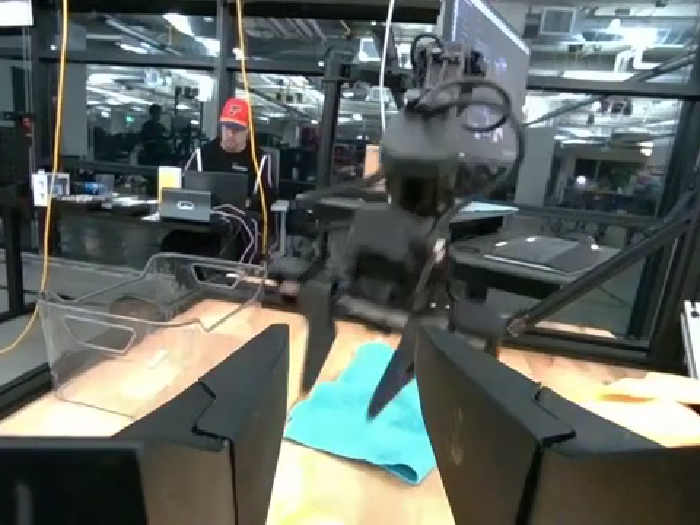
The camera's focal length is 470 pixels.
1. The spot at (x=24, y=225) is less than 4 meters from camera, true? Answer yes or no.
yes
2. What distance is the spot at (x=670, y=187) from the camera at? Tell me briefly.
Estimated at 2.89 meters.
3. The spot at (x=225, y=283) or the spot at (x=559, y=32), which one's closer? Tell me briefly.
The spot at (x=225, y=283), by the look of it.
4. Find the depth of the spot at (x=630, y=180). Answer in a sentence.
It's 3.01 meters away.
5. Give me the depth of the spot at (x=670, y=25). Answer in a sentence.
It's 2.97 meters away.
